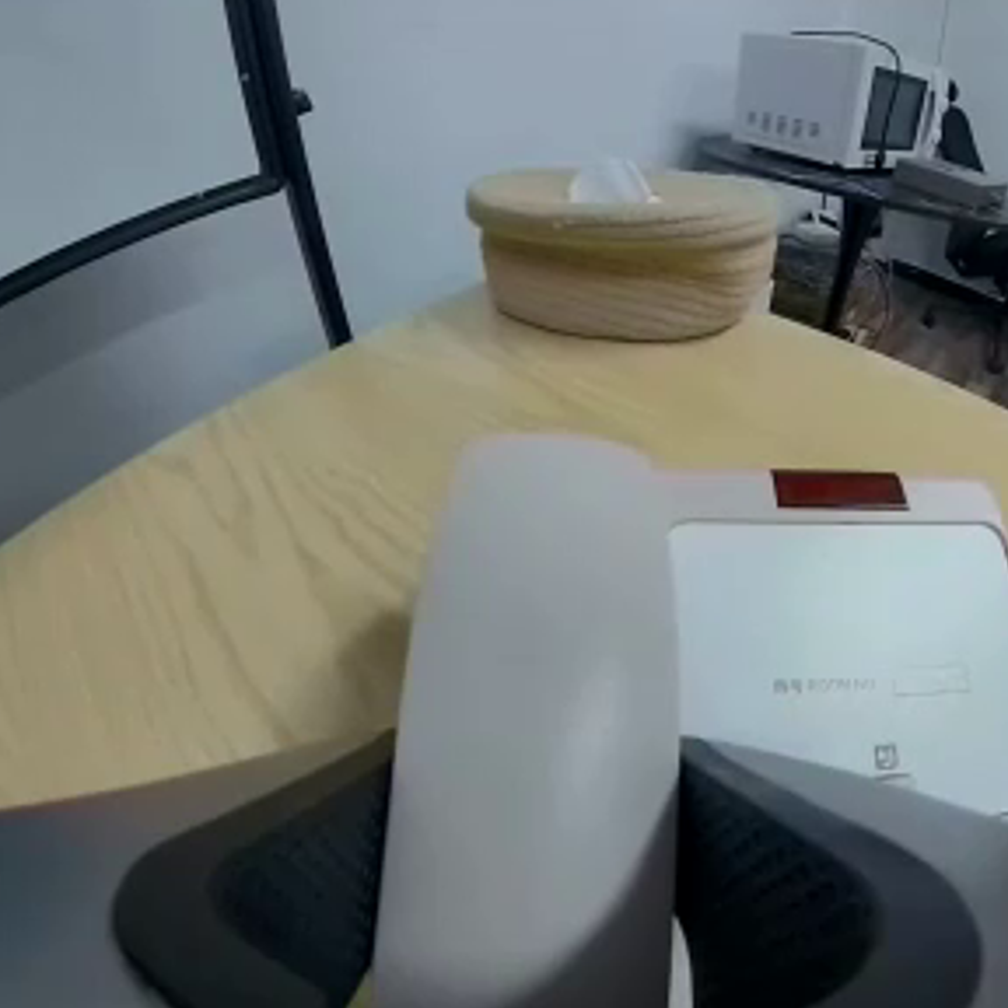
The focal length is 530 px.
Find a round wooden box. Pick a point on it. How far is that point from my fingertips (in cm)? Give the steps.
Where the fingertips would meet: pixel (521, 748), depth ~ 10.7 cm
Round wooden box: pixel (624, 257), depth ~ 29.8 cm
Ahead = object depth - fingertip depth = 29.8 - 10.7 = 19.1 cm
Right of the fingertips ~ 4.9 cm
Down from the fingertips ~ -19.7 cm
Total distance = sqrt(ahead**2 + right**2 + down**2) = sqrt(19.1**2 + 4.9**2 + (-19.7)**2) = 27.9 cm
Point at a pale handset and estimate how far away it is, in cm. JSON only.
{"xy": [537, 775], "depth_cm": 7.7}
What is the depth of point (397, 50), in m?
0.635
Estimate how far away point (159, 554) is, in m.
0.228
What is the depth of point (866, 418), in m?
0.273
